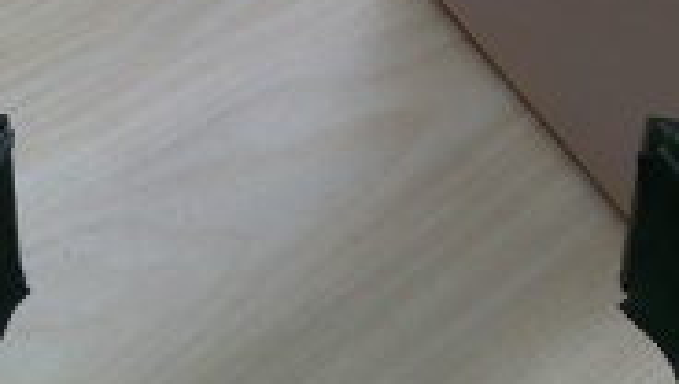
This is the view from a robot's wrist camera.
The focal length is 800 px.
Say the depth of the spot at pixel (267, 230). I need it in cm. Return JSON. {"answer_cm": 20.1}
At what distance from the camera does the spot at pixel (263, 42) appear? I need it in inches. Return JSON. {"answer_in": 8.7}
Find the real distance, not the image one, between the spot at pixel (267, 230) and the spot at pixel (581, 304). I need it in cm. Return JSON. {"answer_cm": 7.7}
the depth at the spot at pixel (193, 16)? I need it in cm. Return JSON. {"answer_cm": 22.1}
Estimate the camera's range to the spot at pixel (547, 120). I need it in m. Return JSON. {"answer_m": 0.211}
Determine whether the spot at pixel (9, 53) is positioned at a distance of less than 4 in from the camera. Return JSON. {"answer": false}
